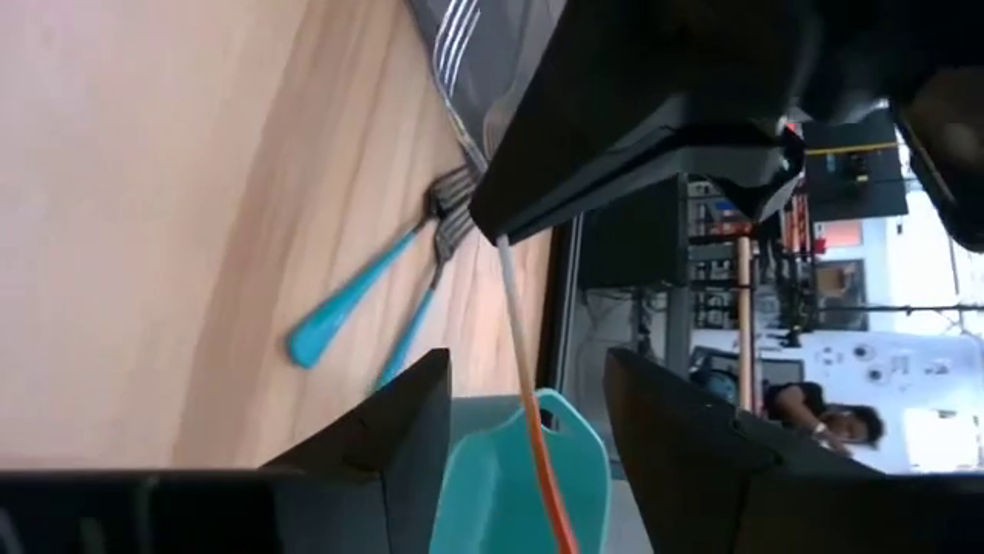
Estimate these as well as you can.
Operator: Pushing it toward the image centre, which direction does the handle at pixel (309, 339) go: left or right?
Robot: right
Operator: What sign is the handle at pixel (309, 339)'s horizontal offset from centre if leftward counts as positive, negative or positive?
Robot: positive
